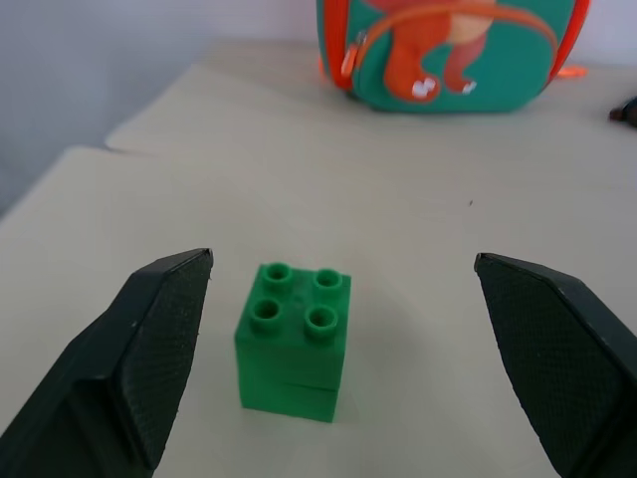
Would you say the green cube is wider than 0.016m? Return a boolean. True
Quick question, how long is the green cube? 0.047m.
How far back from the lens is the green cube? 0.109m.
